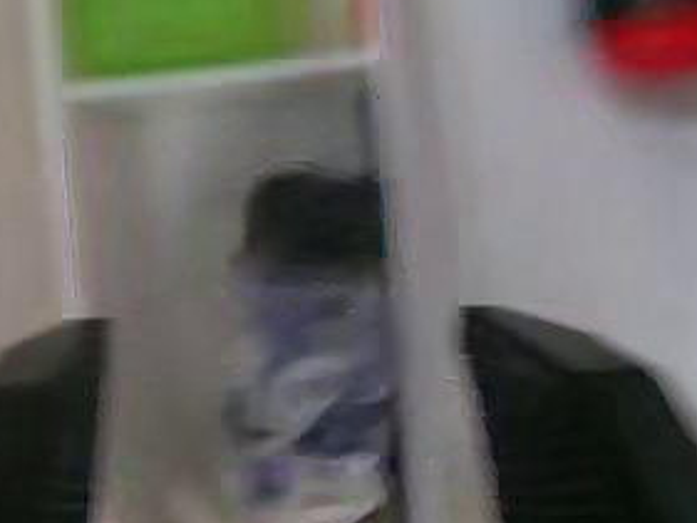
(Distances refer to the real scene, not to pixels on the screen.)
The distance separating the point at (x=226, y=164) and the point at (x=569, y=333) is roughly 4.5 centimeters.
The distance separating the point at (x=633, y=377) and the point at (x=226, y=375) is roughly 4.9 centimeters.
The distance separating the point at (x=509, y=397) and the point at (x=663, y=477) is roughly 1.8 centimeters.
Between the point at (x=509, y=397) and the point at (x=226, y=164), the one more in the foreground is the point at (x=509, y=397).
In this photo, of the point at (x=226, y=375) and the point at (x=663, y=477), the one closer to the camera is the point at (x=663, y=477).
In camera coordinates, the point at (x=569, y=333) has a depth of 9.2 centimeters.
